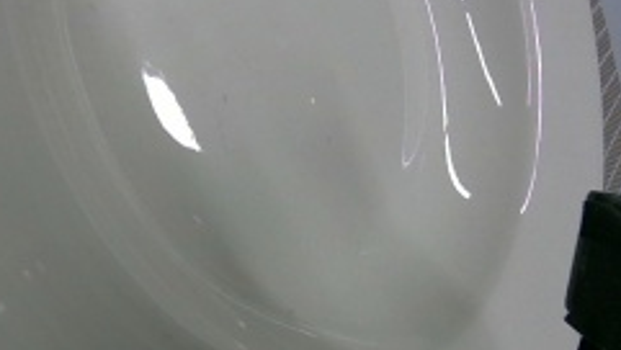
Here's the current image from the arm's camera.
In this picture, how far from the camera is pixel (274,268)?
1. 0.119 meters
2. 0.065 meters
1. 0.119 meters
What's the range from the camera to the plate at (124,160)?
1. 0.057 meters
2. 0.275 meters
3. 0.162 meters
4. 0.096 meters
4. 0.096 meters
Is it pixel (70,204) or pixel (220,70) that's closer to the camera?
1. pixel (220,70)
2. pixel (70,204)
2. pixel (70,204)
